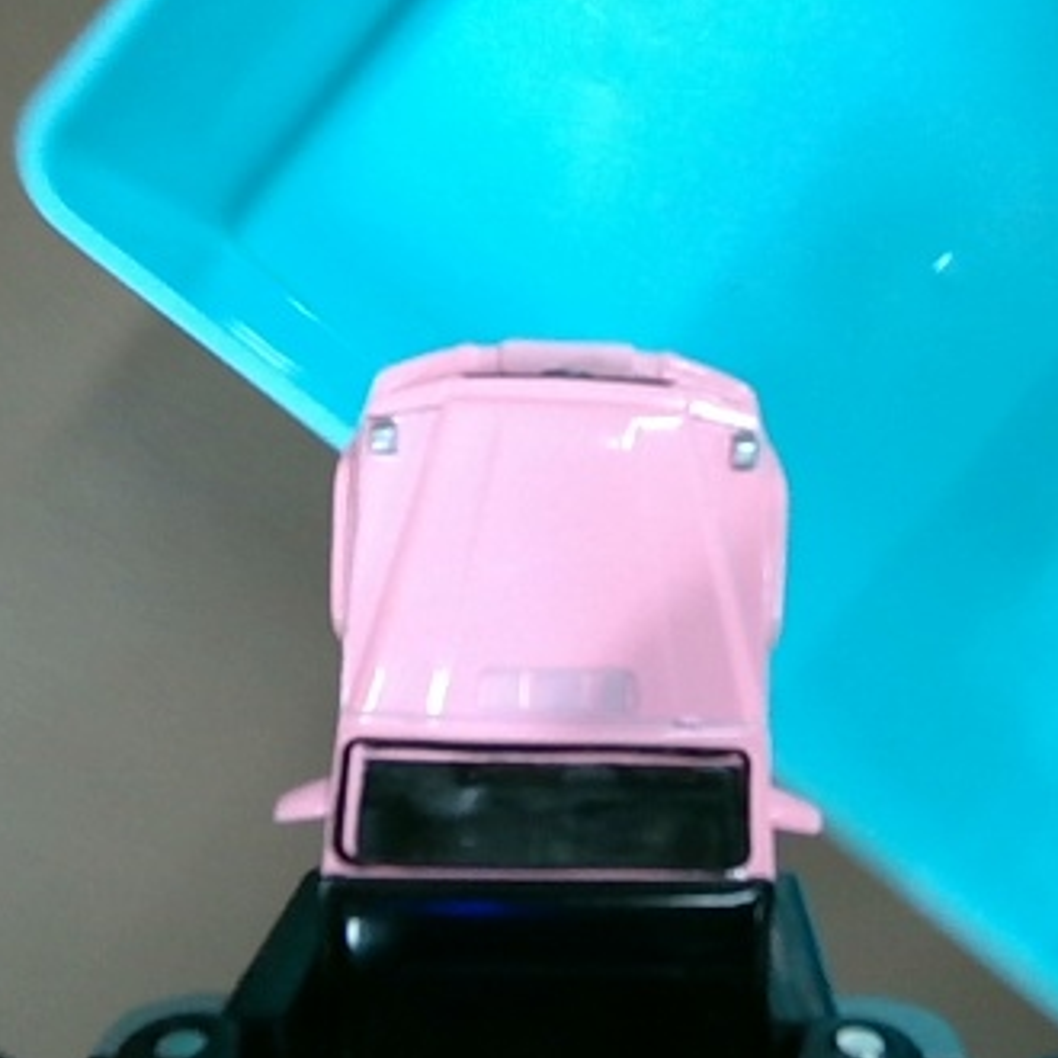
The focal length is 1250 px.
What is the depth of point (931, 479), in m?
0.332
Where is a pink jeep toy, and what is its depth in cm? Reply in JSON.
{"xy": [556, 511], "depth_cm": 13.6}
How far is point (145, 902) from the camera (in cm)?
31.5
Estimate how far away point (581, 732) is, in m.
0.133
